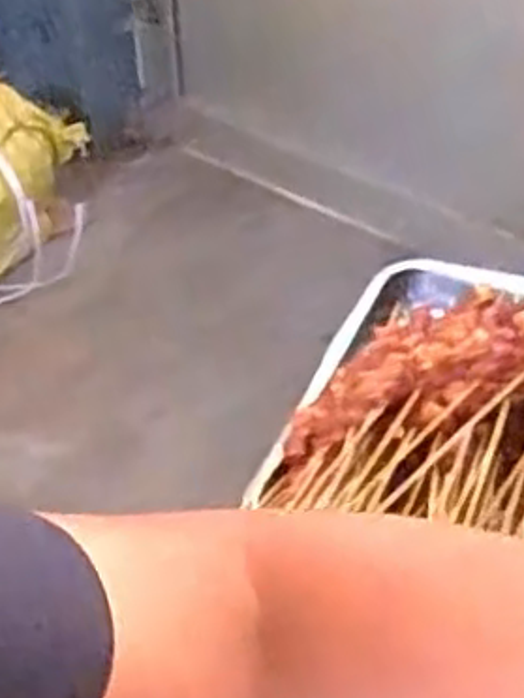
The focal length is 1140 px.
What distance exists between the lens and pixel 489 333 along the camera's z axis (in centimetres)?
75.8

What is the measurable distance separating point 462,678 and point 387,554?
3.9 cm

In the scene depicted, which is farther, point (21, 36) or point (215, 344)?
point (21, 36)

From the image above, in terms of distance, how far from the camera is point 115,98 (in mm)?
1747

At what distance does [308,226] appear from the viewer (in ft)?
4.95

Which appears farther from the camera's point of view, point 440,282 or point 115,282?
point 115,282

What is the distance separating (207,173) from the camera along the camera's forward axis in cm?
163.6

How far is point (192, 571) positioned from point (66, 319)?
1064 millimetres

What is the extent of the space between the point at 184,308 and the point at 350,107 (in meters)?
0.71

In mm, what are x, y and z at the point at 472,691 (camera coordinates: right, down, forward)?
(58, 95, 317)

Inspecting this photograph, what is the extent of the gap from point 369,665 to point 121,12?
4.757ft

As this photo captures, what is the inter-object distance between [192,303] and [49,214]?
30.7cm

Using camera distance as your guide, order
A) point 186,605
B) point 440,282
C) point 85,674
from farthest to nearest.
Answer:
point 440,282 > point 186,605 > point 85,674

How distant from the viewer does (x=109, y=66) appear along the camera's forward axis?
5.600 feet

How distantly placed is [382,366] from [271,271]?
66.8 centimetres

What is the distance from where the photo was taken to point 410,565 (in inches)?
12.91

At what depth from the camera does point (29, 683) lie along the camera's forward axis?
10.04 inches

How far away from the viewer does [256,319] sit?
136.4cm

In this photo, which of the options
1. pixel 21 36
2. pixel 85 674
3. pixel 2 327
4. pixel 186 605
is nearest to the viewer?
pixel 85 674

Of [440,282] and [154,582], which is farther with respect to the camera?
[440,282]

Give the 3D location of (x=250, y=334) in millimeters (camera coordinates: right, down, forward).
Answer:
(-14, -16, 1355)

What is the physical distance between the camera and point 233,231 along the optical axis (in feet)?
4.96

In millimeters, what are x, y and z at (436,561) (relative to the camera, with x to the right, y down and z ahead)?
(49, 61, 328)
